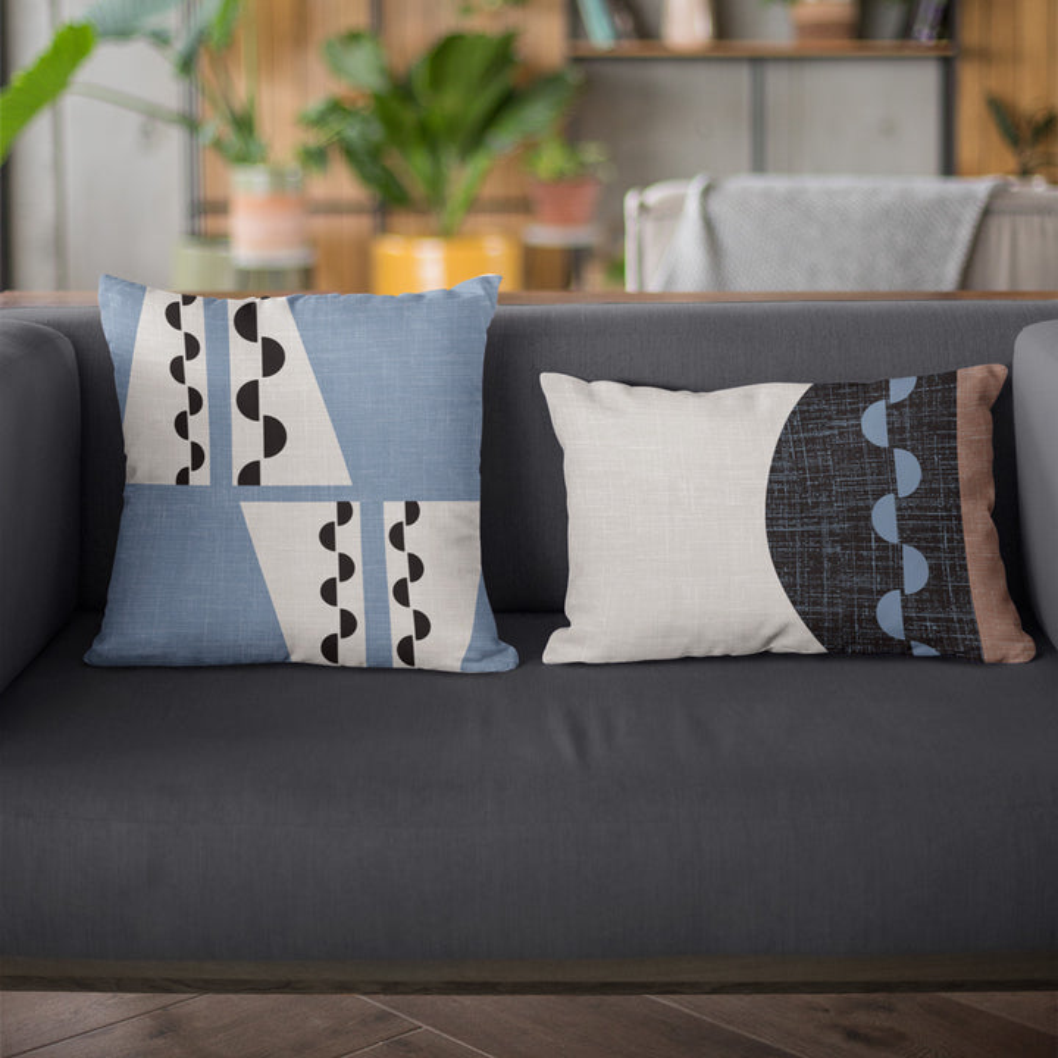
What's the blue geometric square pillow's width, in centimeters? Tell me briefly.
That'd be about 48 cm.
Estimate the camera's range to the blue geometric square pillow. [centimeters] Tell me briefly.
Roughly 214 cm from the viewpoint.
